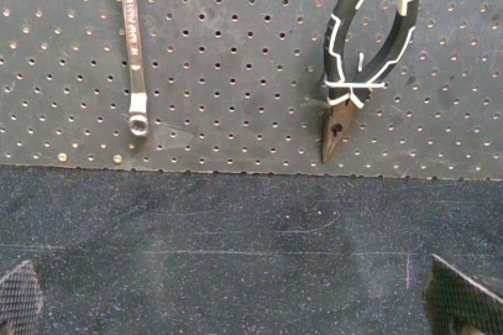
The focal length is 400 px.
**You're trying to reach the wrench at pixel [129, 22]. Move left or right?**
Left

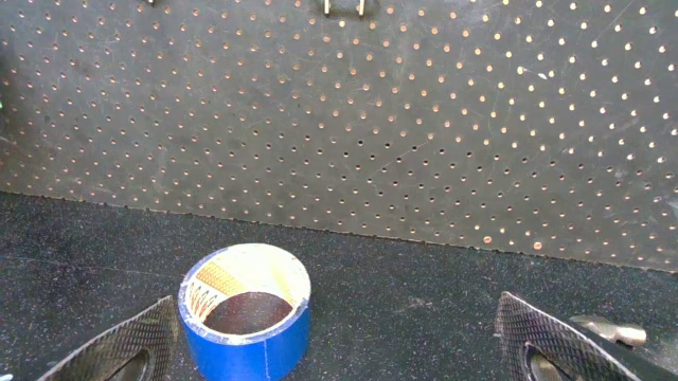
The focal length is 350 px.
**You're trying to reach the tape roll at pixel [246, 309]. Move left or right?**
Left

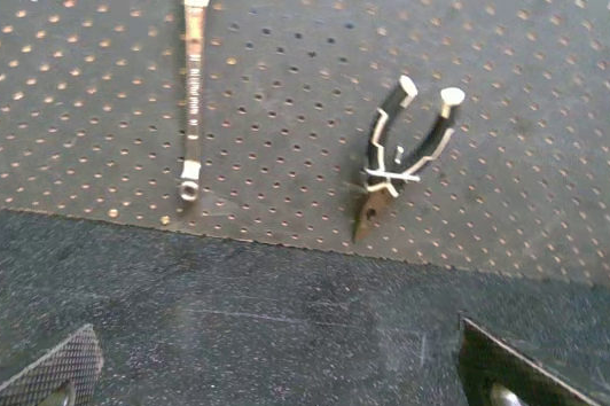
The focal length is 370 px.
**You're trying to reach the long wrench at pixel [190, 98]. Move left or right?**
Left

